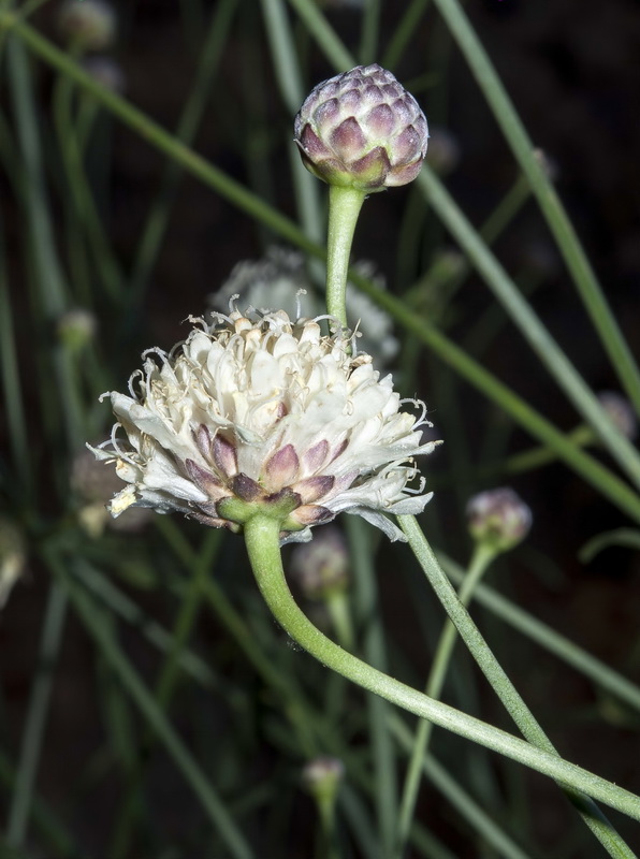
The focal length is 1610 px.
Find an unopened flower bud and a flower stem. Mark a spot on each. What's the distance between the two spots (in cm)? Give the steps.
Unopened flower bud: at (362, 131), depth ~ 14.2 cm
Flower stem: at (340, 245), depth ~ 13.9 cm
Difference across the image ~ 1.0 cm
Depth difference = 14.2 - 13.9 = 0.3 cm
Straight-line distance = sqrt(difference across the image**2 + depth difference**2) = sqrt(1.0**2 + 0.3**2) = 1.0 cm
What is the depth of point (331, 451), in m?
0.14
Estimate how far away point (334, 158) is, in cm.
14.3
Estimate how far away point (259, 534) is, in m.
0.13
